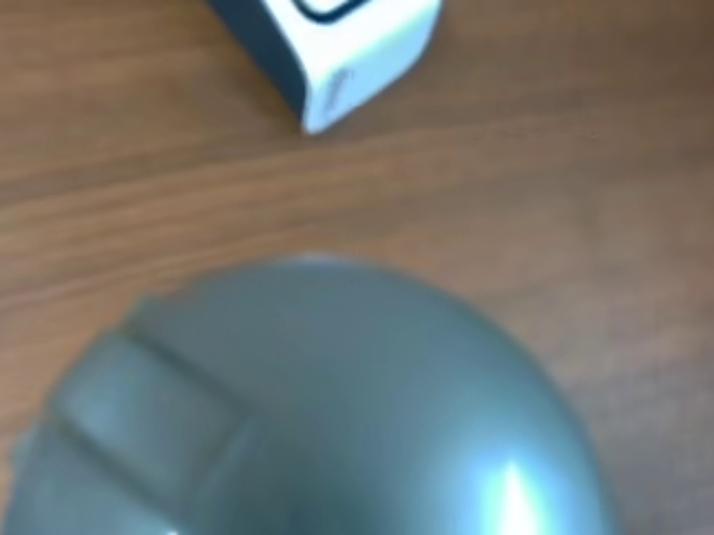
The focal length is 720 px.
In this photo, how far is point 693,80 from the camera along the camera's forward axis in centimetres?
45.5

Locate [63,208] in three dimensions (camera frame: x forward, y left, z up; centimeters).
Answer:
(32.5, 13.7, 2.7)

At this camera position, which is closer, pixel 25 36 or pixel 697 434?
pixel 25 36

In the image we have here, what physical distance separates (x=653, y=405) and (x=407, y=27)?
23.1 centimetres

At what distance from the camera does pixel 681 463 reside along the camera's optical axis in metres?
0.378

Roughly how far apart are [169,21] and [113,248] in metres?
0.127

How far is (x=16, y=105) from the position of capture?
13.08 inches

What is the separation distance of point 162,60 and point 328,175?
103mm

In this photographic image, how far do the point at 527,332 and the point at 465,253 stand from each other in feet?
0.169

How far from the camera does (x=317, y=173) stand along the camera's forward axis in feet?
1.199

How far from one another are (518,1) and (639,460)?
27.0 cm

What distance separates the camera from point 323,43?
0.318m

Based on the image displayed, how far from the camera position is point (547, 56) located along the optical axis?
0.429 m

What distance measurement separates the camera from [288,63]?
1.076ft

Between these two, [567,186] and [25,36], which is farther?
[567,186]

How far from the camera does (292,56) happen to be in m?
0.319

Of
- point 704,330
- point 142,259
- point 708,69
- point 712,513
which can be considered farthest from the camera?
point 708,69

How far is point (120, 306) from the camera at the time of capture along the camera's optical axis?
32.1 cm

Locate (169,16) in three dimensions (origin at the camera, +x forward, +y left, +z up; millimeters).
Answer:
(367, 98, 131)

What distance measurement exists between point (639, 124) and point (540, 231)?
0.103 m

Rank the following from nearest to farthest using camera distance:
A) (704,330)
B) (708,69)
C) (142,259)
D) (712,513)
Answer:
(142,259) → (712,513) → (704,330) → (708,69)

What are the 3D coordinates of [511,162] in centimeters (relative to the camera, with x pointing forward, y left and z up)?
(40.1, -8.5, 5.8)

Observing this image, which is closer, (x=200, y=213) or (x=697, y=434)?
(x=200, y=213)
